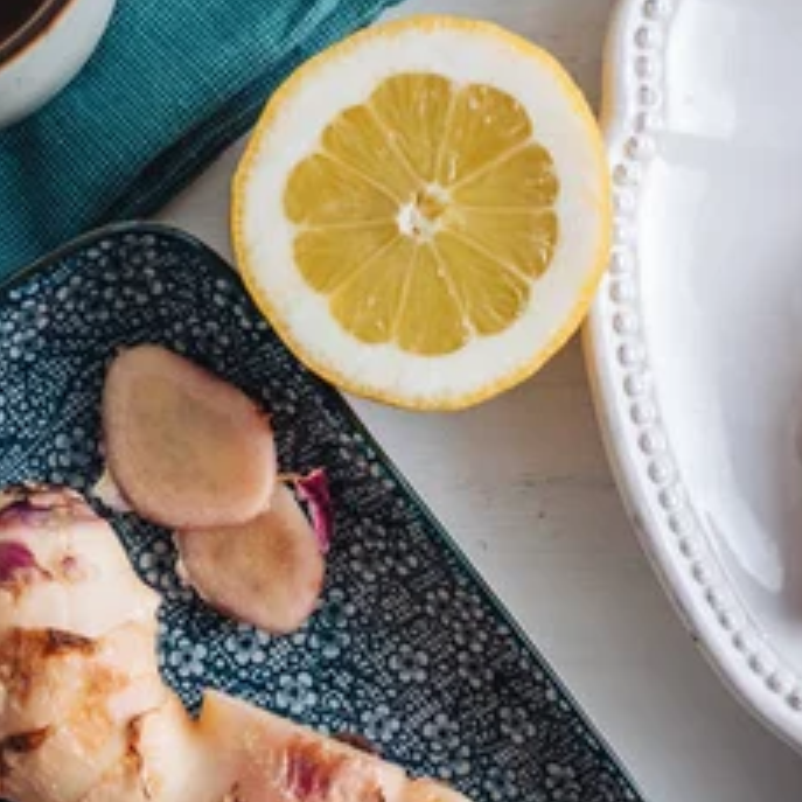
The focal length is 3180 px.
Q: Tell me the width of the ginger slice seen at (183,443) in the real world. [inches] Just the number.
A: 1.1
